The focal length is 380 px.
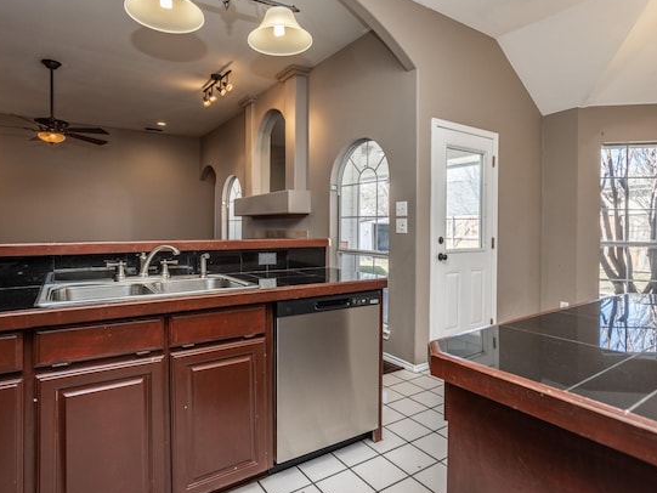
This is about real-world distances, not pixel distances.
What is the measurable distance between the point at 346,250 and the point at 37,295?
2770mm

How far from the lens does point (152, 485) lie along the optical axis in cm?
144

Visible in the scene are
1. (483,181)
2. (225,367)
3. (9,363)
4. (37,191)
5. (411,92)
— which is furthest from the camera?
(37,191)

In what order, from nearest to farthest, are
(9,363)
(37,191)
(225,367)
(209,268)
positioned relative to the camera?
(9,363) < (225,367) < (209,268) < (37,191)

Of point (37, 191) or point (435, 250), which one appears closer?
point (435, 250)

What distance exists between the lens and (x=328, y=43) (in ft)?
12.0

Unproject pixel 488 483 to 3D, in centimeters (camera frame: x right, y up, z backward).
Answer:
(37, -55, -91)

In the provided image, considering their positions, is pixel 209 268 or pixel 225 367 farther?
pixel 209 268

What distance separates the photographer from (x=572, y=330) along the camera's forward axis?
3.77 ft

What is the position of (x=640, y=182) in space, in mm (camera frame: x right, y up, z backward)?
(3102, 636, -3904)

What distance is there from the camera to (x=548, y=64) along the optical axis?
3.71 metres

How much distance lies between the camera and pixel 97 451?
133 cm

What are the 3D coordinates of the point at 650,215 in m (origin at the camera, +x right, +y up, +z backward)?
(3.17, 0.31, -3.88)

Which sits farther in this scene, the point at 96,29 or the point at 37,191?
the point at 37,191

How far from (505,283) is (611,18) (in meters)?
2.38

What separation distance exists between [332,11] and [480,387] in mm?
3264

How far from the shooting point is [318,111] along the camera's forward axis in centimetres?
410

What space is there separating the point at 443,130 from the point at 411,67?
58cm

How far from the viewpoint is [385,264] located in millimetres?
3483

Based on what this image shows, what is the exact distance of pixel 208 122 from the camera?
6.38 m

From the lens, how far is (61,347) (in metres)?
1.27

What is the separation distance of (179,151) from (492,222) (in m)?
5.93

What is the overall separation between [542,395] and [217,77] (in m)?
4.57
